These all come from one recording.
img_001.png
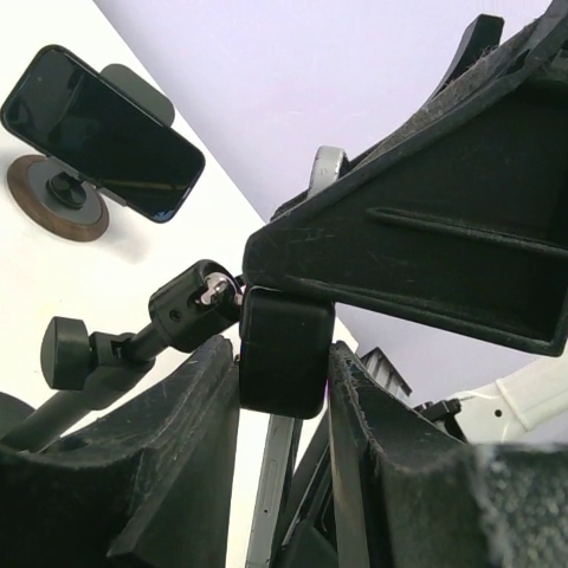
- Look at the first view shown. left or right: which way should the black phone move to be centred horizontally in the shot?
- Right.
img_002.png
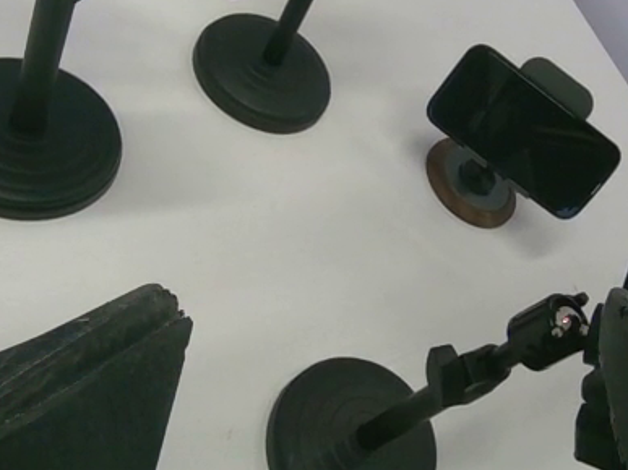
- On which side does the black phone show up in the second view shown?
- Right.
